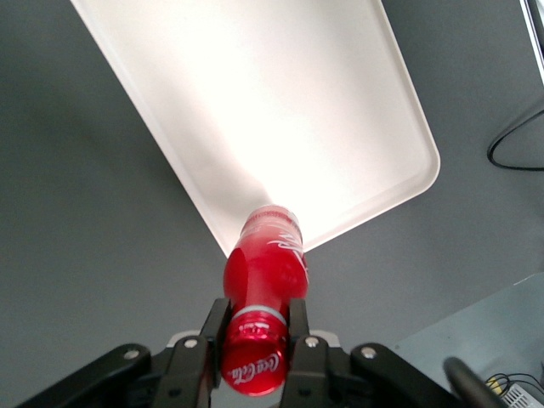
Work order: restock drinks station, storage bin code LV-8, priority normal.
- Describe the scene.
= A black gripper has a red Coca-Cola bottle between its fingers, with the far end of the bottle by the edge of a white tray. The tray lies on a plain gray surface. A black cable is at the right, and some wires and a clear panel are at the lower right.
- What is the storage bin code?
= The storage bin code is LV-8.
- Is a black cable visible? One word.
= Yes
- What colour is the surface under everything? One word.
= Gray
- Is the coke bottle at pixel 263,272 nearer to the point the photo was taken from than the tray at pixel 255,102? (yes/no)
= Yes
